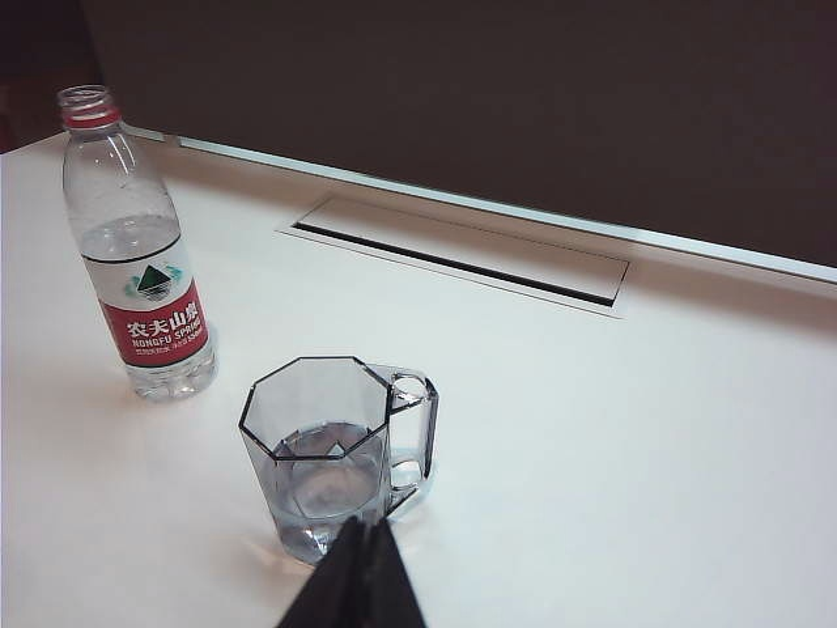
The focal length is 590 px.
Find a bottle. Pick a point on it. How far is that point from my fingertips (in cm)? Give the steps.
Where the fingertips would meet: at (370, 543), depth ≈ 9.6 cm
Bottle: at (137, 247), depth ≈ 39.0 cm
Forward = object depth - fingertip depth = 39.0 - 9.6 = 29.4 cm
Right of the fingertips ≈ -17.9 cm
Down from the fingertips ≈ -7.9 cm
Total distance = sqrt(forward^2 + right^2 + down^2) = sqrt(29.4^2 + (-17.9)^2 + (-7.9)^2) = 35.3 cm
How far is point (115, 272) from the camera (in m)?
0.39
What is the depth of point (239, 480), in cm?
40.5
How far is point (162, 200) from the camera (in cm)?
40.1
